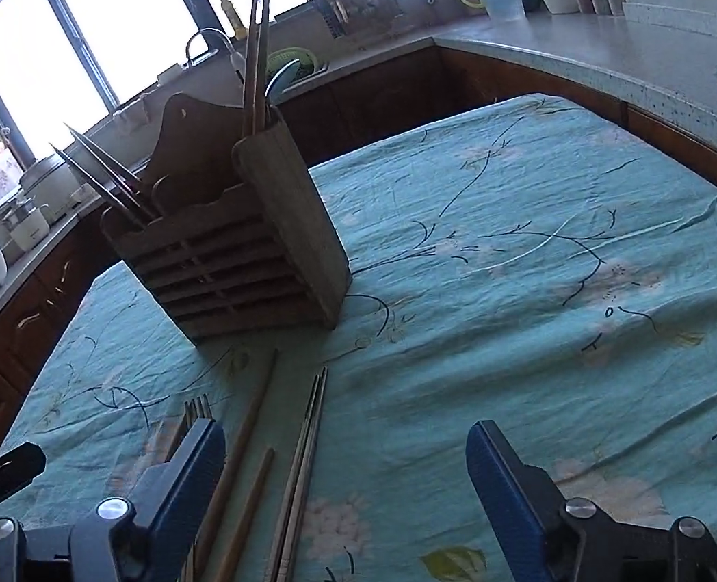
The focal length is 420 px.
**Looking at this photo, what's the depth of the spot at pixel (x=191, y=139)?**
I'd estimate 0.265 m.

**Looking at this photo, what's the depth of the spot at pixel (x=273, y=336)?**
I'd estimate 0.290 m.

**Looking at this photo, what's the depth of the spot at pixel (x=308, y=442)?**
I'd estimate 0.202 m.

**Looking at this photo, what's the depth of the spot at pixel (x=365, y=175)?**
I'd estimate 0.451 m.

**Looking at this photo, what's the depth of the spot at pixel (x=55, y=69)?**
I'd estimate 1.461 m.

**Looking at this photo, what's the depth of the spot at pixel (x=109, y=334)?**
I'd estimate 0.415 m.

